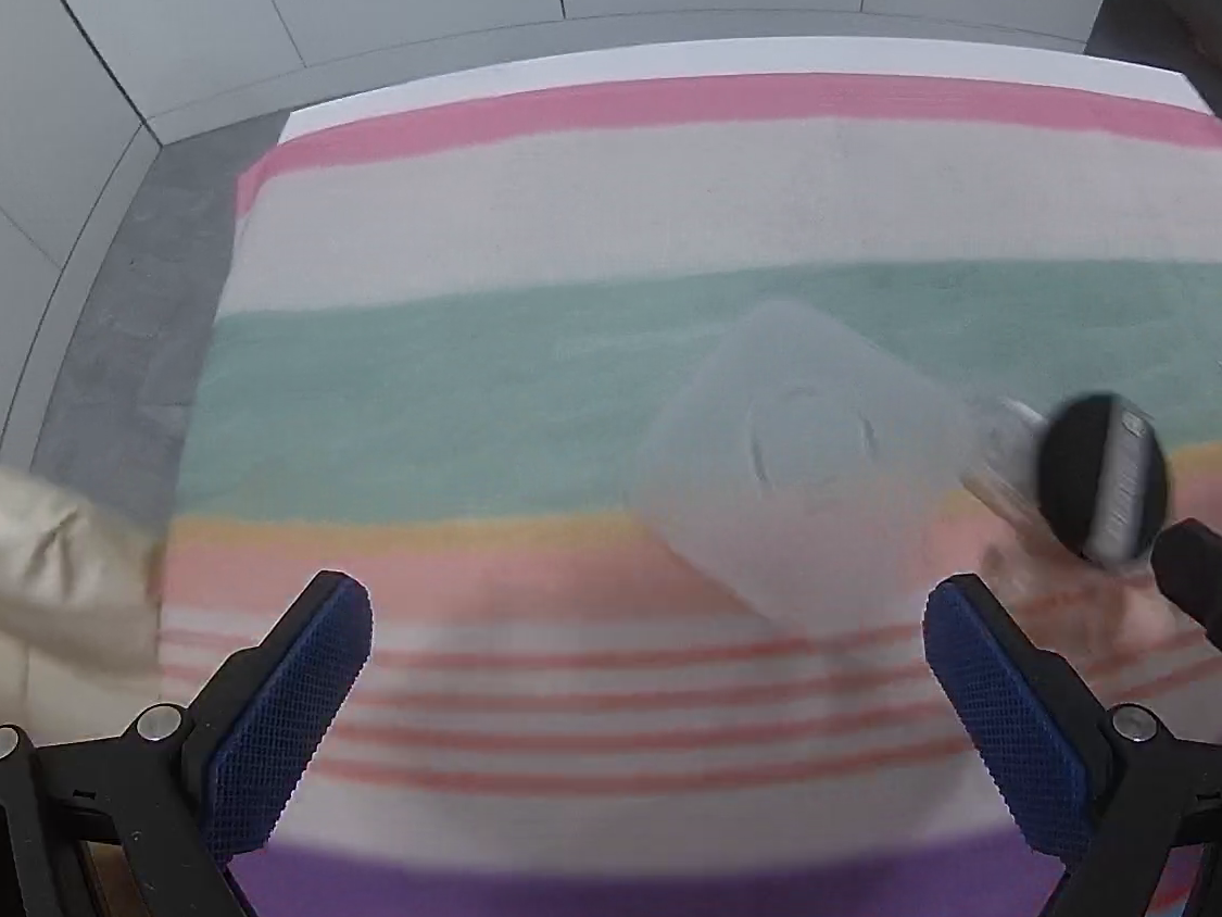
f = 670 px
How wide do my fingers need to spread to hold the frosted translucent square plastic lid (centimetres)? Reply in plain English. The true width of the frosted translucent square plastic lid is 7.4 centimeters.
Tell me the distance between the camera and the frosted translucent square plastic lid. (in centimetres) Reply in plain English. In this image, the depth of the frosted translucent square plastic lid is roughly 16.3 centimeters.
